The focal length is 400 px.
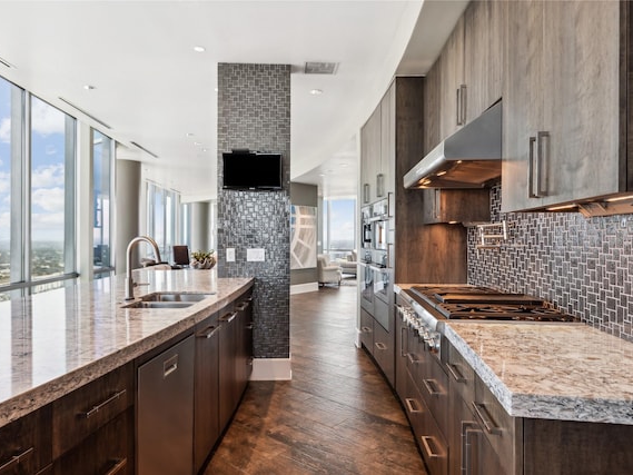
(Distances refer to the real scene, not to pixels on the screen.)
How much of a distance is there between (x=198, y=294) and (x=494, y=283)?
1901 mm

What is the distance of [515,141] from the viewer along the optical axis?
159 centimetres

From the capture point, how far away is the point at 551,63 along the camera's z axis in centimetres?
132

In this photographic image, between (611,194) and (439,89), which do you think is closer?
(611,194)

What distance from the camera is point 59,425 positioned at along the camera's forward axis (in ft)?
3.26

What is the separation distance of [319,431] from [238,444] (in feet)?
1.77

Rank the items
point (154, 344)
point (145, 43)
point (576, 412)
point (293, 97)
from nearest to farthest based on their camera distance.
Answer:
1. point (576, 412)
2. point (154, 344)
3. point (145, 43)
4. point (293, 97)

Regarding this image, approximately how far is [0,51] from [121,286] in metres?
2.57

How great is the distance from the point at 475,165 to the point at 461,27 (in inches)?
35.2

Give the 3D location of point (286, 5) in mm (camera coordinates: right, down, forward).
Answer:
(-205, -1569, 2725)

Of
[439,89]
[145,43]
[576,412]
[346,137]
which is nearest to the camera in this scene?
[576,412]

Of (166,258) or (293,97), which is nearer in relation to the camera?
(293,97)

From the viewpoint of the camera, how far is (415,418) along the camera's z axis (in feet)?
7.75

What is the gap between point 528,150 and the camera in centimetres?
145

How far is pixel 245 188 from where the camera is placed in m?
3.54

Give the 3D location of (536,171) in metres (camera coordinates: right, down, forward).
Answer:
(0.74, -0.22, 1.38)

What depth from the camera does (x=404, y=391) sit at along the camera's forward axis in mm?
2786

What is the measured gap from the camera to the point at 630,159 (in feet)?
3.30

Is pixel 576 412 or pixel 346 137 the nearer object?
pixel 576 412

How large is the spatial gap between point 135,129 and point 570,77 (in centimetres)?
634

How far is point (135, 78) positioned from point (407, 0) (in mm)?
2865

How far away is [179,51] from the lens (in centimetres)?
347

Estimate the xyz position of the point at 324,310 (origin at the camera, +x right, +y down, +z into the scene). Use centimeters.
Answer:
(13, 130, 717)
